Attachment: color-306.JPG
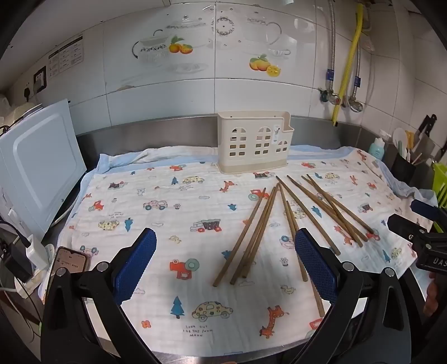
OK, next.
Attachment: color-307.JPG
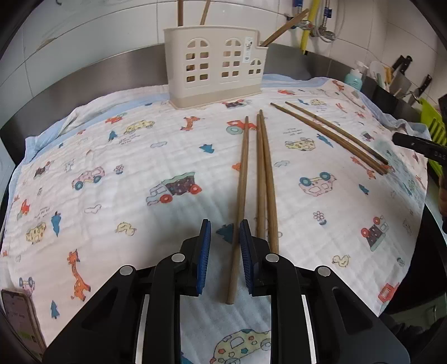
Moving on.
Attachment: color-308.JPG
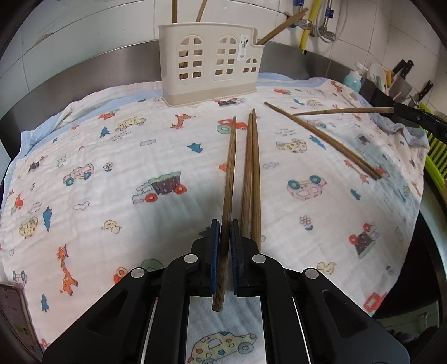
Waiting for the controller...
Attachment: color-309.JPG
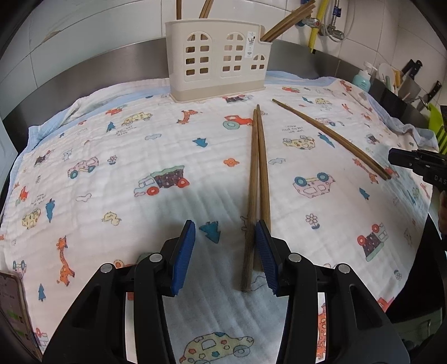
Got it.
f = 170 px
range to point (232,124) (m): 0.22
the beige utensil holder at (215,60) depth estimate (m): 0.22
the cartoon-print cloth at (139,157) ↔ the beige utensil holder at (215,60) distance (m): 0.19
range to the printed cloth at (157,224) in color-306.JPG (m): 0.29
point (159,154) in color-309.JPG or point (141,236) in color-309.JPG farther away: point (159,154) in color-309.JPG
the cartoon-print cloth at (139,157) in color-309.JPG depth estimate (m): 0.17
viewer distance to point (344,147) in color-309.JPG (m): 0.21
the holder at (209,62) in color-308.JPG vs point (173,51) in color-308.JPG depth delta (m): 0.04
